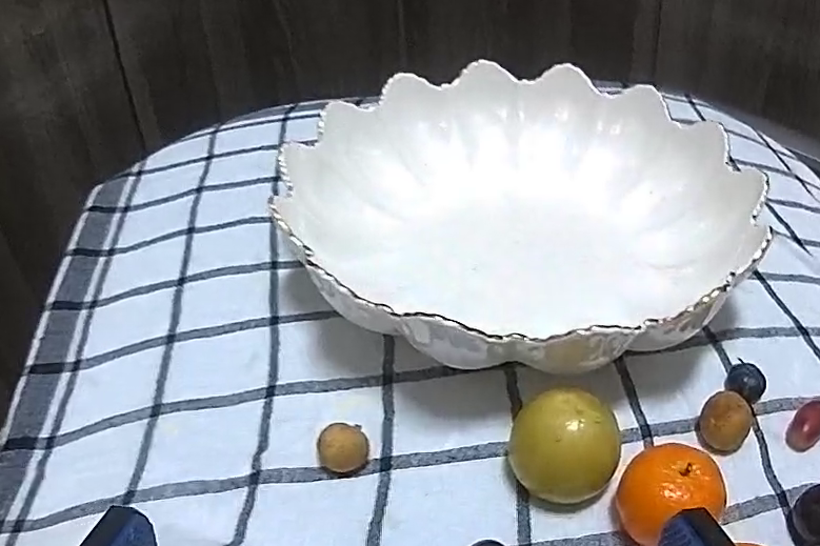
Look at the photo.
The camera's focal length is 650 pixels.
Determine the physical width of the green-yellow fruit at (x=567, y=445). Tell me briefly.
The green-yellow fruit at (x=567, y=445): about 46 millimeters.
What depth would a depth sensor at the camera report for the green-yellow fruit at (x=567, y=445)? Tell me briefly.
247 millimeters or so.
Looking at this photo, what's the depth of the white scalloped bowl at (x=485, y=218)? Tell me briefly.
Looks like 417 millimeters.
